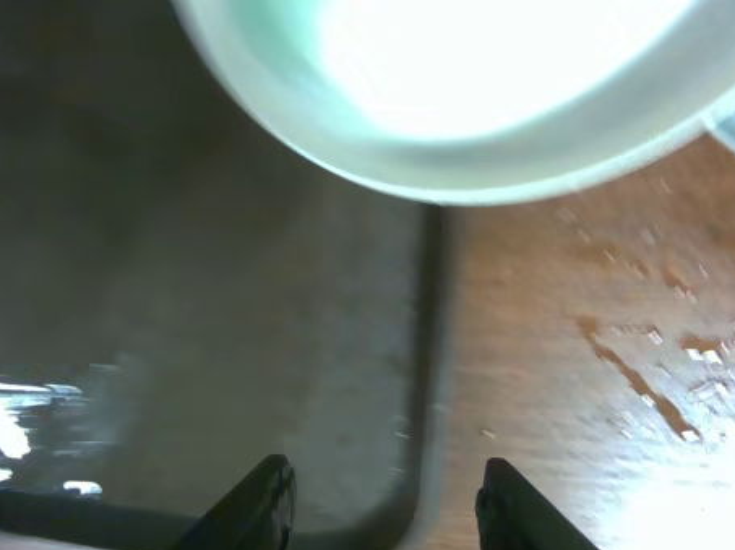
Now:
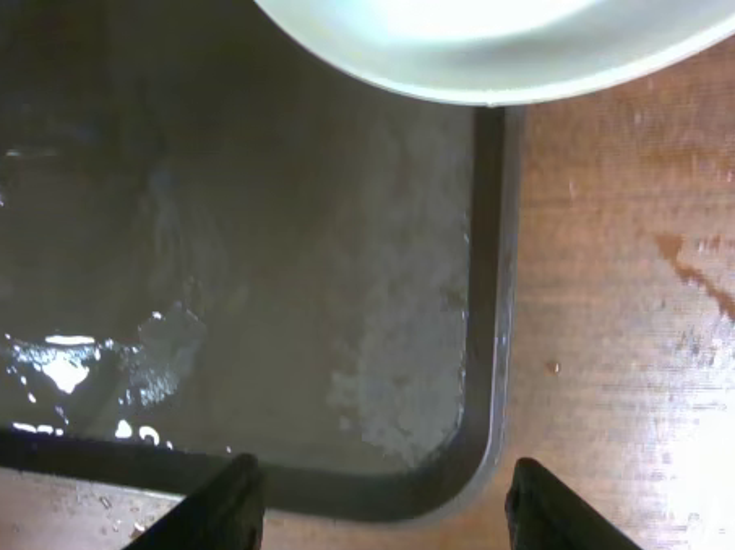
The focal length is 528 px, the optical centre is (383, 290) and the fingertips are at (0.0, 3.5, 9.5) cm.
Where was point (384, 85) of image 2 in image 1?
[342, 173]
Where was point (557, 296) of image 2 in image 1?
[489, 368]
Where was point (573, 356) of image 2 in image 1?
[503, 423]
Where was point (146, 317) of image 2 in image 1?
[89, 369]
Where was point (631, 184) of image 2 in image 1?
[557, 272]
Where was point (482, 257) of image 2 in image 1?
[425, 328]
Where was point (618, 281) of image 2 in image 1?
[544, 357]
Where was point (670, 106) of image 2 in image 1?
[590, 210]
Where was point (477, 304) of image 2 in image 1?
[417, 371]
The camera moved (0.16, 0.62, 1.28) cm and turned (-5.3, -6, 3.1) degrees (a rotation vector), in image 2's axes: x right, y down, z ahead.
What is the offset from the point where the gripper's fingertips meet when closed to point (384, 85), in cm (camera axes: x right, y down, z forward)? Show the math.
Match in image 1: (342, 173)
Lens distortion: small
With the camera's turn undone = (342, 173) rotated by (5.3, 6, -3.1) degrees = (389, 122)
Shift in y = 122 - 85 = 37 px
Pixels from centre = 122 - 290 = -168 px
Depth = (focal length * move down - pixels from centre * move ahead) / shift = (528 * 0.62 - (-168) * 1.28) / 37 = (327.36 - (-215.04)) / 37 = 542.4 / 37 = 14.7 cm
Right of the camera = (x - centre x) * depth / focal length = (384 - 383) * 14.7 / 528 = 0.0 cm
Down from the camera = (y - centre y) * depth / focal length = (85 - 290) * 14.7 / 528 = -5.7 cm
Offset = (right, down, depth) - fingertips = (0.0, -5.7, 14.7) - (0.0, 3.5, 9.5) = (0.0, -9.2, 5.2) cm
If I closed now, would that point be between the fingertips? no
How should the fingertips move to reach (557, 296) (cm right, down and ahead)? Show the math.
Match in image 1: (489, 368)
Lens distortion: small
With the camera's turn undone = (489, 368) rotated by (5.3, 6, -3.1) degrees = (550, 313)
Shift in y = 313 - 296 = 17 px
Pixels from centre = 313 - 290 = 23 px
Depth = (focal length * move down - pixels from centre * move ahead) / shift = (528 * 0.62 - 23 * 1.28) / 17 = (327.36 - 29.44) / 17 = 297.92 / 17 = 17.5 cm
Right of the camera = (x - centre x) * depth / focal length = (557 - 383) * 17.5 / 528 = 5.8 cm
Down from the camera = (y - centre y) * depth / focal length = (296 - 290) * 17.5 / 528 = 0.2 cm
Offset = (right, down, depth) - fingertips = (5.8, 0.2, 17.5) - (0.0, 3.5, 9.5) = (5.8, -3.3, 8.0) cm
If I closed now, would that point be between the fingertips? no
